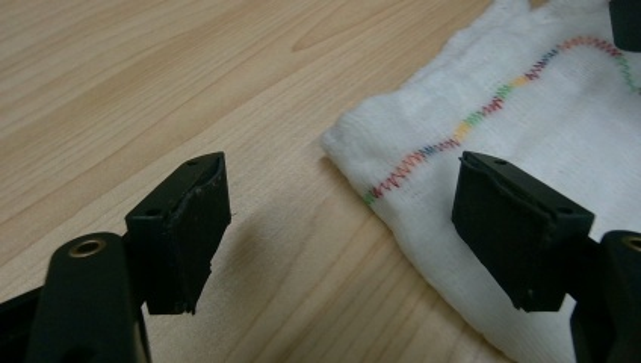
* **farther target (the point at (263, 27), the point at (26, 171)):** The point at (263, 27)
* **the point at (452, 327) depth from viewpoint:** 103 millimetres
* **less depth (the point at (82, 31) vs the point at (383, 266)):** The point at (383, 266)
